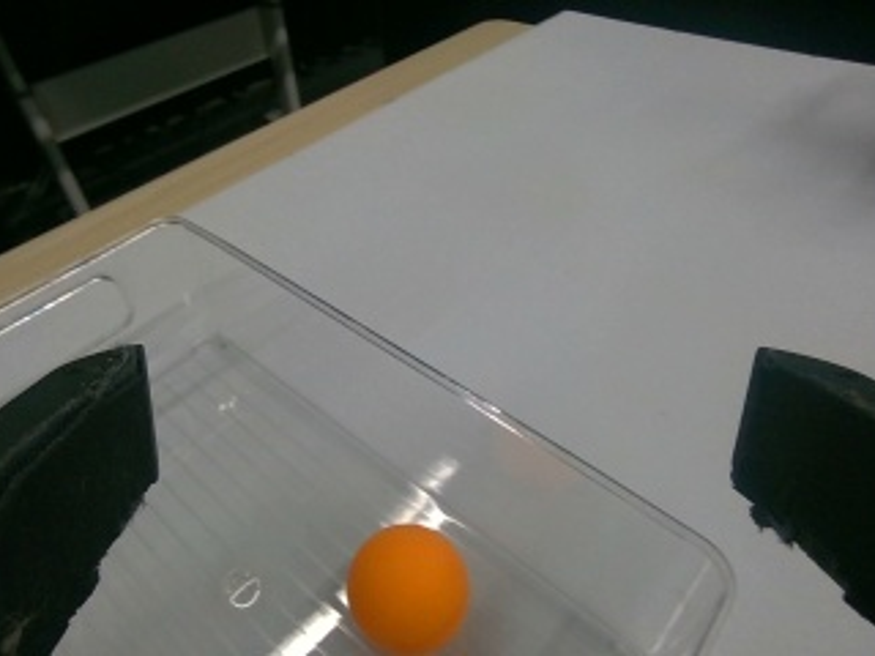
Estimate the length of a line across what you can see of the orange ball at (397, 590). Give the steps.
Real size ≈ 3.9 cm
Endpoints: (348, 590), (468, 590)
Size in the image = 468 - 348 = 120 px
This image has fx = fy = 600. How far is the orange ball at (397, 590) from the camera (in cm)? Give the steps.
Depth = focal length × real size / size in the image = 600 × 3.9 / 120 = 19.5 cm
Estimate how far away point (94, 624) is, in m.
0.22
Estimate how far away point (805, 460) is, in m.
0.08
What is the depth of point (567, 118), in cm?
48.3
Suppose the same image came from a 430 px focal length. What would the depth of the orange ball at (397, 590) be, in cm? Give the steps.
Depth = focal length × real size / size in the image = 430 × 3.9 / 120 = 14.0 cm
